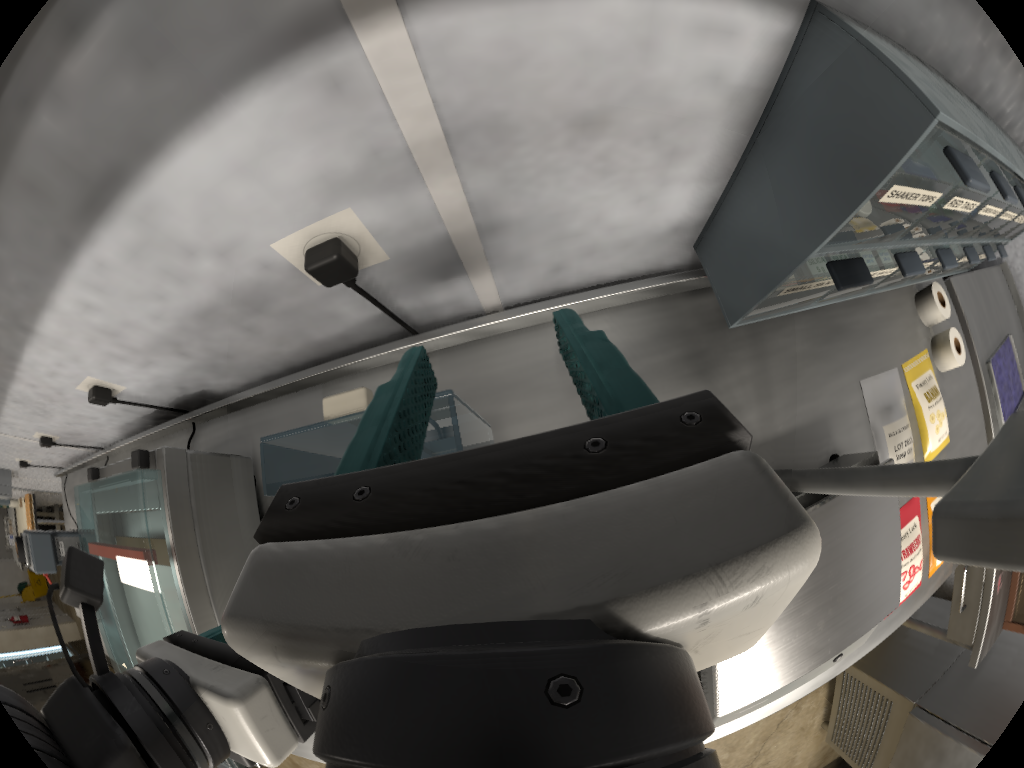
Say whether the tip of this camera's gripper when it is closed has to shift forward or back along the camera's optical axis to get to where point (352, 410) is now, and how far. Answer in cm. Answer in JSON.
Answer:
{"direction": "forward", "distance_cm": 5.7}

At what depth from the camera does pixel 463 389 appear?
0.467 metres

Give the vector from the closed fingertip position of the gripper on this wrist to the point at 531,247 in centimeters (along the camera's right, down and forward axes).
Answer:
(2.9, -11.6, 15.4)

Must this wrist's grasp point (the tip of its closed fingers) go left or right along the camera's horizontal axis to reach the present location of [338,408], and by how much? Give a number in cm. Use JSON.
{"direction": "left", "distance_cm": 11.6}

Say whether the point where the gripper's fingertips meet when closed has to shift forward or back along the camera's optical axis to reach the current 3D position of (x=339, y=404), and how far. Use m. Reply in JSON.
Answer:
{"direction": "forward", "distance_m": 0.059}

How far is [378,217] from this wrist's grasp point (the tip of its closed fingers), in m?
0.158

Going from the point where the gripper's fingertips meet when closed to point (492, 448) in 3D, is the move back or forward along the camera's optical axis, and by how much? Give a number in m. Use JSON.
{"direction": "back", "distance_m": 0.109}

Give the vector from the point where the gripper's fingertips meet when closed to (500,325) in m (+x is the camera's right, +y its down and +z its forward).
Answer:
(-0.005, -0.055, 0.266)

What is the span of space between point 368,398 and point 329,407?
3.3 cm

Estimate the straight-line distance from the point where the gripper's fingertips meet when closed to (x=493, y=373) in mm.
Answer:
283

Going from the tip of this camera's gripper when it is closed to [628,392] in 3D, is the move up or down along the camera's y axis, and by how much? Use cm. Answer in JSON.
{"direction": "down", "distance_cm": 2.0}

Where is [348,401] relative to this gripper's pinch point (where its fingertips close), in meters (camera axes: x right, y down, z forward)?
(-0.108, 0.031, 0.059)

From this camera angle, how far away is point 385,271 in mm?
319

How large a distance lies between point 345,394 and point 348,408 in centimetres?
1.1

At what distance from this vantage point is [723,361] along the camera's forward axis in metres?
0.435

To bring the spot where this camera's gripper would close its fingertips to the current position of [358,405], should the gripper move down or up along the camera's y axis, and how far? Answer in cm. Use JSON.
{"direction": "down", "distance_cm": 3.3}

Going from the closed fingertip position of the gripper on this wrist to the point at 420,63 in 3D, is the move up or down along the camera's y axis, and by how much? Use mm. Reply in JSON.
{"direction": "up", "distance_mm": 151}

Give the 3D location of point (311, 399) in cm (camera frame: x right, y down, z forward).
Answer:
(-30.3, 2.3, 49.2)

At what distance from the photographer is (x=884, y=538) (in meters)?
0.255

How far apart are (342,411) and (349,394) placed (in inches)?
0.53
